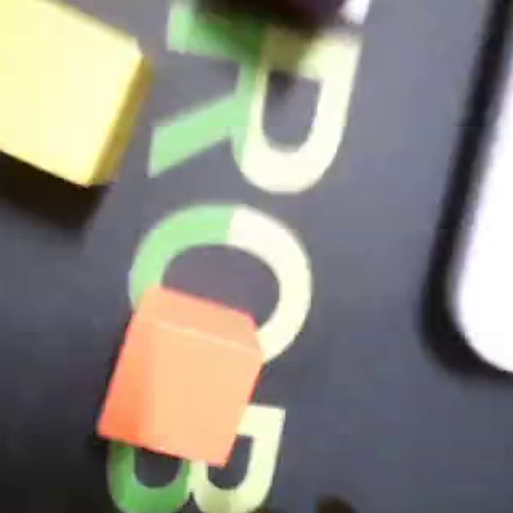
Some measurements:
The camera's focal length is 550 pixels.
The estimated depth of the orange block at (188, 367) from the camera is 0.10 meters.
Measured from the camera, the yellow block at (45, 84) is 0.09 meters away.
